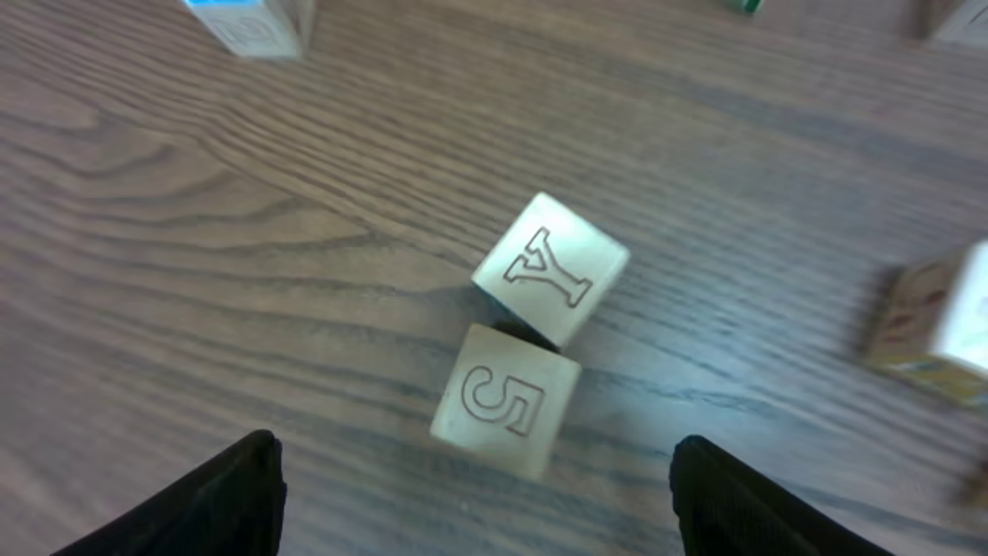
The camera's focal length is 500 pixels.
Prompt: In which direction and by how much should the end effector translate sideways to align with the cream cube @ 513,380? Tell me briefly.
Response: The left/right gap between the gripper fingers and the cream cube @ 513,380 measures 6 millimetres right.

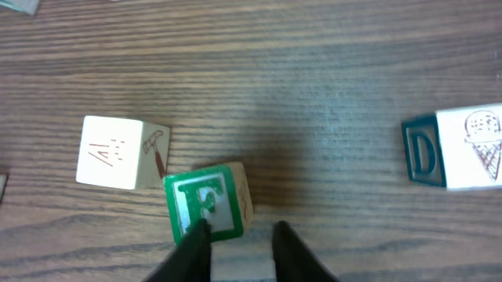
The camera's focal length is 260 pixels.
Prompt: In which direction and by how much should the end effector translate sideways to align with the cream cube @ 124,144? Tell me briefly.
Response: The left/right gap between the gripper fingers and the cream cube @ 124,144 measures 54 millimetres left.

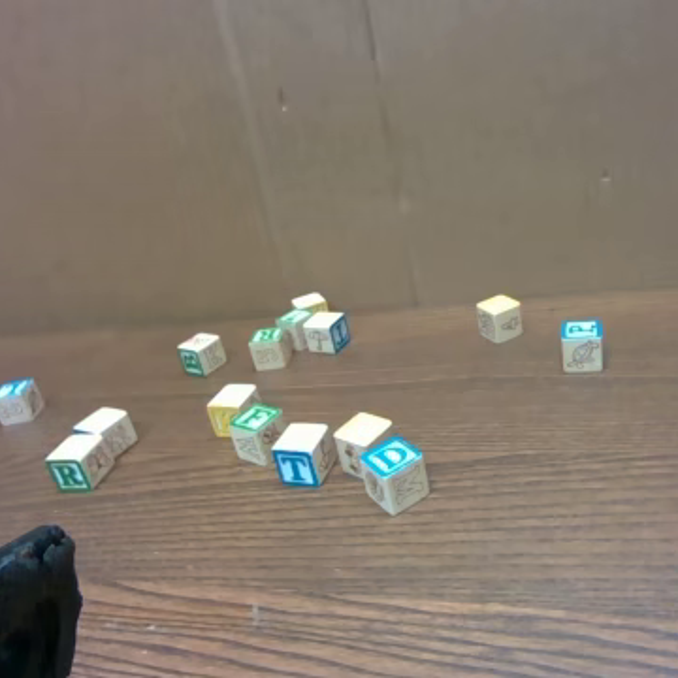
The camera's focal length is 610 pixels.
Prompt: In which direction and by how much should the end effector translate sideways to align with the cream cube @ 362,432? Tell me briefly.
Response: The left/right gap between the gripper fingers and the cream cube @ 362,432 measures 25 millimetres left.

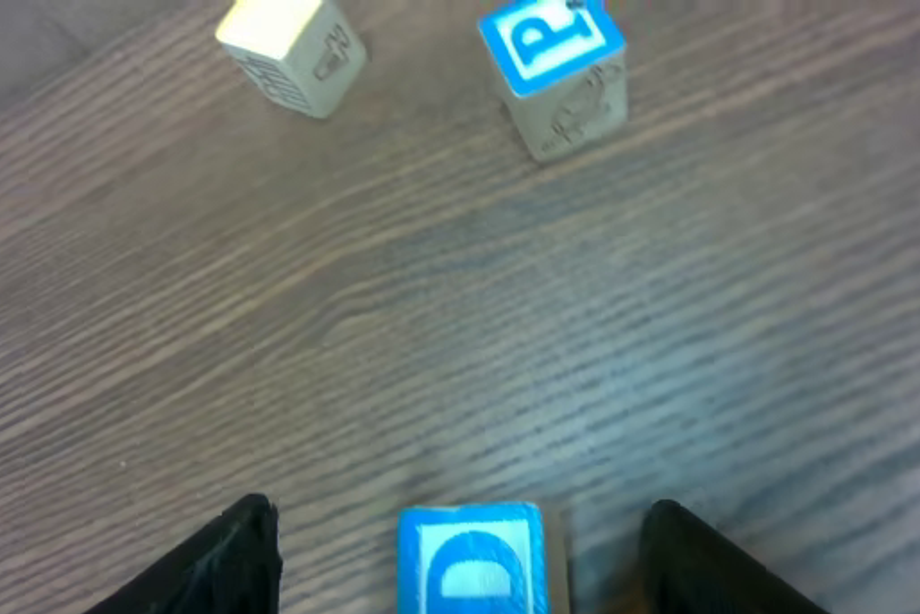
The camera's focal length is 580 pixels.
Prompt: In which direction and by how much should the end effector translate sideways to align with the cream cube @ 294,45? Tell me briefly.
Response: The left/right gap between the gripper fingers and the cream cube @ 294,45 measures 55 millimetres left.

